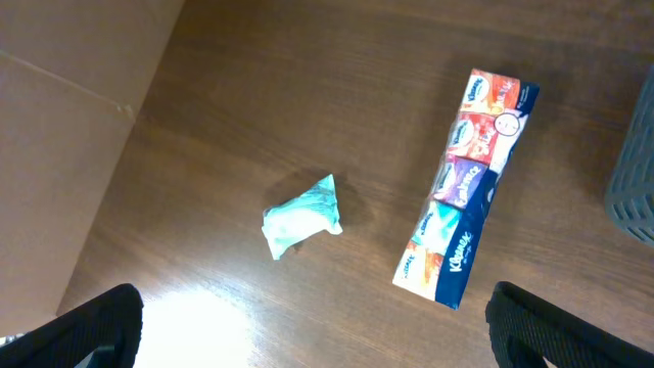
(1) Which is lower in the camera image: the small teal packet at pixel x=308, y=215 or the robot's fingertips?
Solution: The robot's fingertips.
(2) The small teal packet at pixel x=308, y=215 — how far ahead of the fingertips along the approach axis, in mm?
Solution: 298 mm.
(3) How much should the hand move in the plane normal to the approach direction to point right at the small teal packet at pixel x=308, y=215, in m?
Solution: Left by 0.025 m, then down by 0.152 m.
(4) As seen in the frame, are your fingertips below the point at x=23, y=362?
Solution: No.
